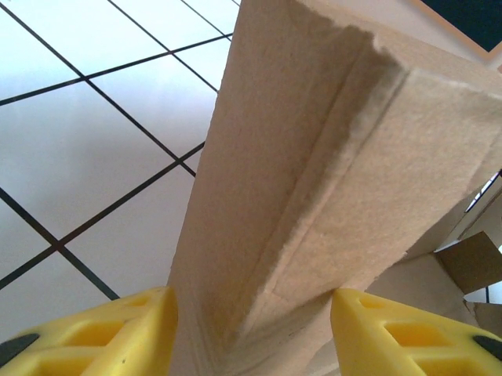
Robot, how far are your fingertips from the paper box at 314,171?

56 mm from the fingertips.

